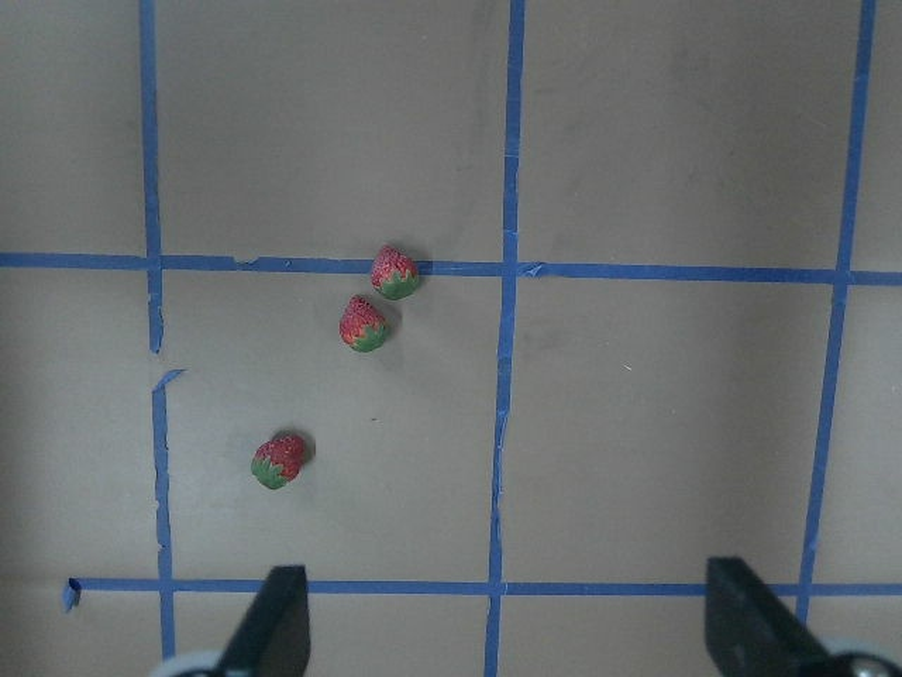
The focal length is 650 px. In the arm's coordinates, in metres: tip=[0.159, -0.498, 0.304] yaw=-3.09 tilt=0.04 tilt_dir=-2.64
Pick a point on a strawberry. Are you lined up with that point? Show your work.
Strawberry: pixel (396, 275)
Spot straight below the gripper: (459, 384)
Offset right in the image ≈ -0.040 m
Offset up in the image ≈ 0.077 m
Image right, in the arm's axes = (cos(yaw), sin(yaw)) = (cos(-3.09), sin(-3.09)) = (-0.999, -0.052)
Image up, in the arm's axes = (-sin(yaw), cos(yaw)) = (0.052, -0.999)
Move = offset right × image right + offset up × image up = -0.040 × (-0.999, -0.052) + 0.077 × (0.052, -0.999) = (0.044, -0.075) m
Target = tip + move = (0.159, -0.498) + (0.044, -0.075) = (0.203, -0.573) m
Length of the move = √(0.044² + (-0.075)²) = 0.087 m
Lined up (within 0.02 m)? 0.087 ≥ 0.02, so no
